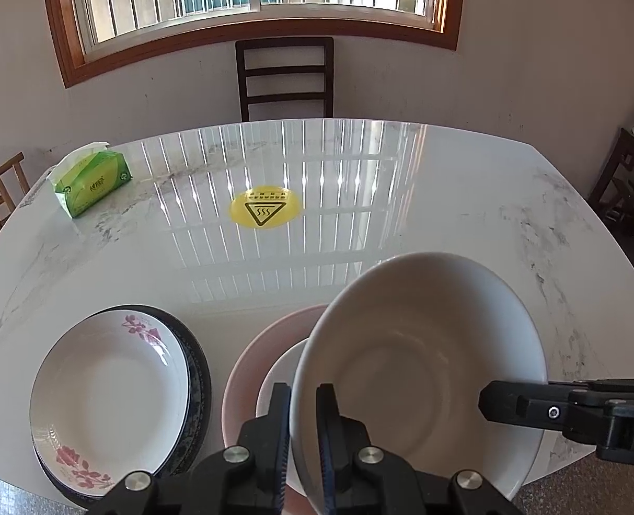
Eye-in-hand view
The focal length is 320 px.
How much greater is the camera distance to the green tissue pack at (93, 183) than to the dark plate at (200, 364)?
Options: 202 millimeters | 108 millimeters
202 millimeters
How far is the white marble table at (412, 196) from me, looking through this camera?
Options: 465 millimeters | 276 millimeters
465 millimeters
Camera-to-yellow warning sticker at (264, 208) range?
Options: 432 millimeters | 1790 millimeters | 694 millimeters | 1115 millimeters
432 millimeters
Range to the pink plate at (255, 358)?
Options: 317 millimeters | 194 millimeters | 118 millimeters | 72 millimeters
194 millimeters
Out of the spot at pixel (373, 106) and the dark chair at (286, 70), which one is the farther away?
Options: the dark chair at (286, 70) | the spot at pixel (373, 106)
the spot at pixel (373, 106)
What depth would a depth sensor at the camera report for the spot at pixel (423, 415)?
Options: 78 millimeters | 142 millimeters | 255 millimeters | 461 millimeters
142 millimeters
Need depth of the white floral plate at (109, 390) from the camera.
Options: 229 millimeters | 456 millimeters
229 millimeters
Which is the far one, the spot at pixel (62, 325) or the spot at pixel (252, 438)?
Options: the spot at pixel (62, 325) | the spot at pixel (252, 438)
the spot at pixel (62, 325)
